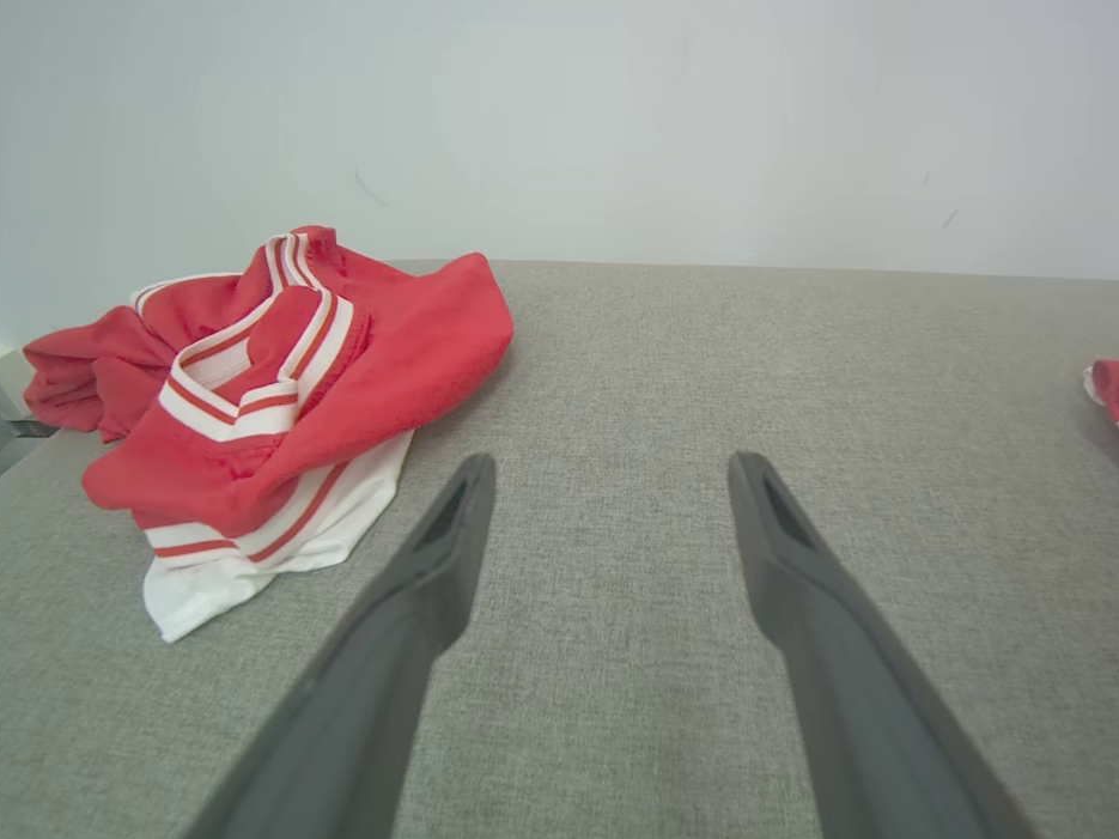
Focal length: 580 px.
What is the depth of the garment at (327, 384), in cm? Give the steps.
Actual size ≈ 19.2 cm
Endpoints: (89, 497), (503, 301)
Size in the image = √((503 − 89)² + (497 − 301)²) = 458 px
Distance = focal length × actual size ÷ size in the image = 580 × 19.2 ÷ 458 = 24.3 cm
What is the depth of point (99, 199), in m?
0.644
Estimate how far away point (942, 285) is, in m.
0.401
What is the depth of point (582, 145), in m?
0.565
